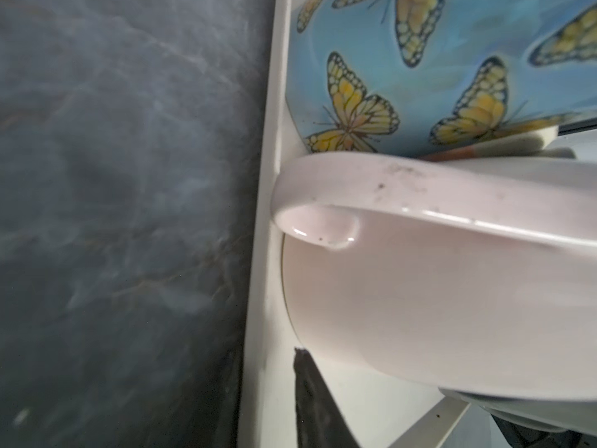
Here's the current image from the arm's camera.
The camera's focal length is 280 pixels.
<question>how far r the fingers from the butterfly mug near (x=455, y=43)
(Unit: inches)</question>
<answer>about 4.3 inches</answer>
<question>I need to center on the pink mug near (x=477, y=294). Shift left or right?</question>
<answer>right</answer>
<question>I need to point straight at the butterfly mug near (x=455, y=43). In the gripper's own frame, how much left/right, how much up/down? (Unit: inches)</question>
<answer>2.2 inches right, then 3.5 inches up</answer>
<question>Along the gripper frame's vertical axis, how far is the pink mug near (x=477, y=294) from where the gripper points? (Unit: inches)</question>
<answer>1.5 inches up</answer>
